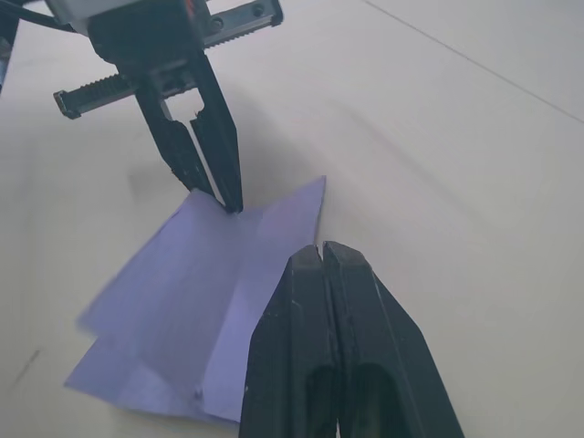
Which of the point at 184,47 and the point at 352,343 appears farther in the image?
the point at 184,47

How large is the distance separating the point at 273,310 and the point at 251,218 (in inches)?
4.93

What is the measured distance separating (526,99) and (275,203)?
198 millimetres

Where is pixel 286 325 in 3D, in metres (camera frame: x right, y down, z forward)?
(-0.001, 0.020, 0.065)

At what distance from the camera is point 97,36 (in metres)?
0.137

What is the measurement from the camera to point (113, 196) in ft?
0.693

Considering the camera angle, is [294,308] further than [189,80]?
No

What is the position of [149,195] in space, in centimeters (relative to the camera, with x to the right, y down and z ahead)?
(-8.4, -1.2, 20.9)

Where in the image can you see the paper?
[173,282]

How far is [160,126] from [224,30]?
5.3 cm

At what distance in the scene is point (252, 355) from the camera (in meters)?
0.062

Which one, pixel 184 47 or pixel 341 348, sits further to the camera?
pixel 184 47

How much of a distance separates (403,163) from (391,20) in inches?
8.26

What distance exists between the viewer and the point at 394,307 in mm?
68

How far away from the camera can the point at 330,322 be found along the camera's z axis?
6.5cm

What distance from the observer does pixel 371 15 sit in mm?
359

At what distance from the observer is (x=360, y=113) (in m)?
0.254

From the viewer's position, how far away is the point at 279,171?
0.713ft
